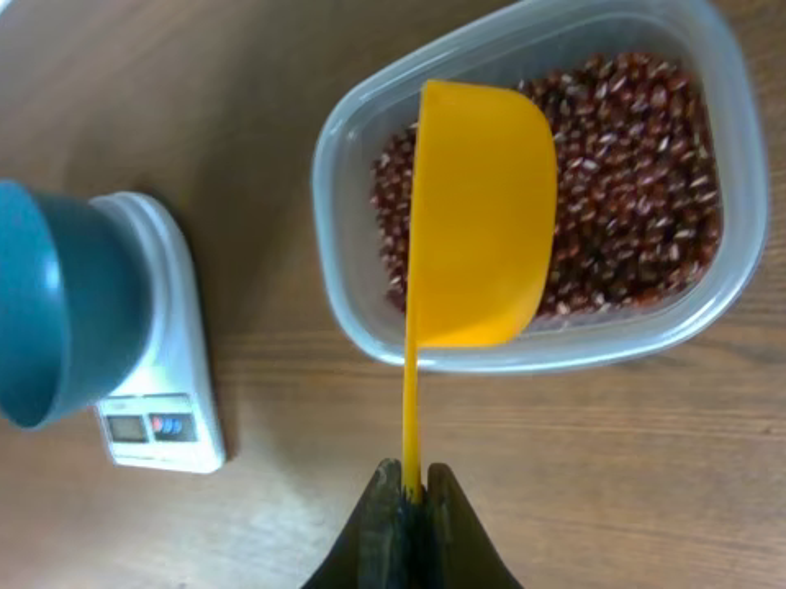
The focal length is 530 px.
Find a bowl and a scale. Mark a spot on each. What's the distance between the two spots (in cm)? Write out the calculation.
Bowl: at (84, 349), depth ~ 32.2 cm
Scale: at (159, 424), depth ~ 41.5 cm
Offset in the image plane ~ 6.9 cm
Depth offset = 41.5 - 32.2 = 9.3 cm
Straight-line distance = sqrt(offset in the image plane**2 + depth offset**2) = sqrt(6.9**2 + 9.3**2) = 11.6 cm
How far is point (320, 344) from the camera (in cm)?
33.8
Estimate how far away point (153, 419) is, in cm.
41.8
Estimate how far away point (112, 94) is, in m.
0.462
